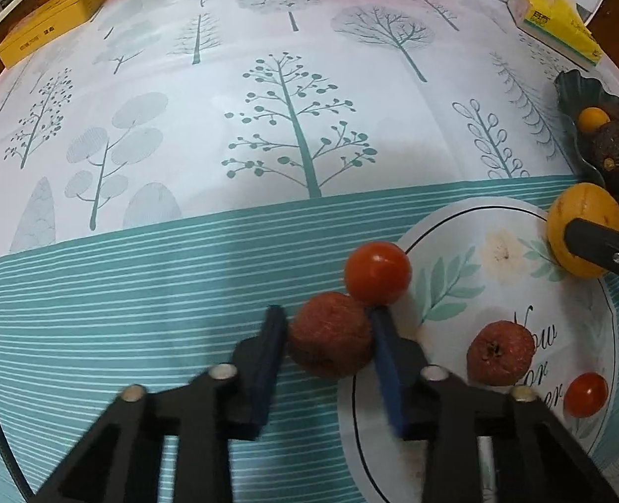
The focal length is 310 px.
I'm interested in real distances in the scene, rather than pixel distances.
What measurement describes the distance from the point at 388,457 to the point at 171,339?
109mm

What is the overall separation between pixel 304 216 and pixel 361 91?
0.324ft

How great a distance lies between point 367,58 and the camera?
18.9 centimetres

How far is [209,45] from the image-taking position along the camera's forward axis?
192 mm

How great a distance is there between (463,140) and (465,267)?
85 millimetres

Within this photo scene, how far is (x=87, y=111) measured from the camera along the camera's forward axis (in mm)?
169

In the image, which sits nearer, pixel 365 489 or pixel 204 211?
pixel 365 489

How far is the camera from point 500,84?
192 mm

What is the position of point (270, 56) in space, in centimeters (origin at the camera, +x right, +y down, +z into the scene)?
(-3.0, -13.9, 18.6)

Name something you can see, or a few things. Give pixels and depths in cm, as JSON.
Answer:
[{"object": "cherry tomato", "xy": [378, 272], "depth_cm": 11.1}, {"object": "tabletop", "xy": [127, 299], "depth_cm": 12.8}, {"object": "rough brown-red lychee", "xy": [329, 334], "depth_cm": 10.4}]

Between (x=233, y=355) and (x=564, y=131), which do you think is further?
(x=564, y=131)

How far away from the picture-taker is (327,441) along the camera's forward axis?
4.40 inches

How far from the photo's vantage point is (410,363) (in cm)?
8.5

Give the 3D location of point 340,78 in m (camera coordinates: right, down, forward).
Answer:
(0.019, -0.115, 0.179)

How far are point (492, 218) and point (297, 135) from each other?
4.70 inches

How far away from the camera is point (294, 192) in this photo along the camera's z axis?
0.489ft

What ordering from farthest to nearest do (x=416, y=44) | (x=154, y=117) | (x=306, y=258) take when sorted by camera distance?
(x=416, y=44) > (x=154, y=117) > (x=306, y=258)

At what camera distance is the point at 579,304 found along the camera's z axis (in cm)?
13.2
